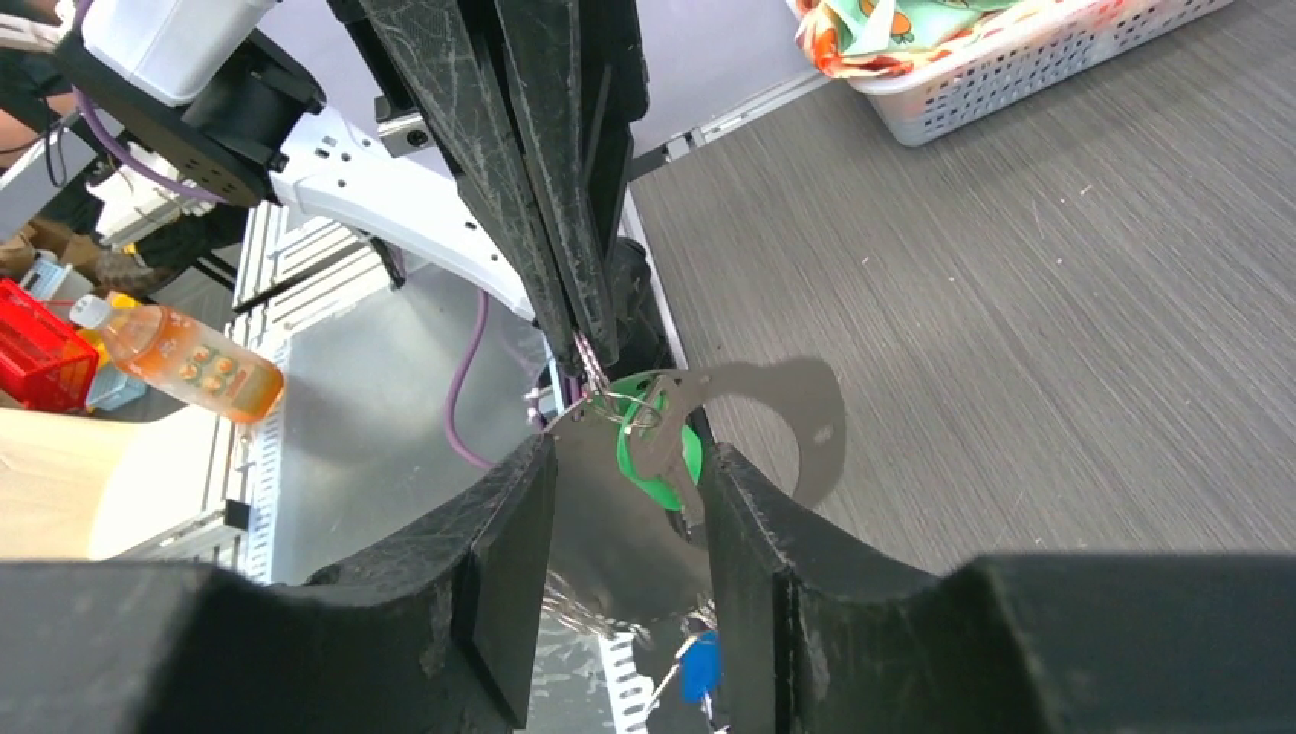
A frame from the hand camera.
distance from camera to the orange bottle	65.6 centimetres
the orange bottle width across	7.6 centimetres
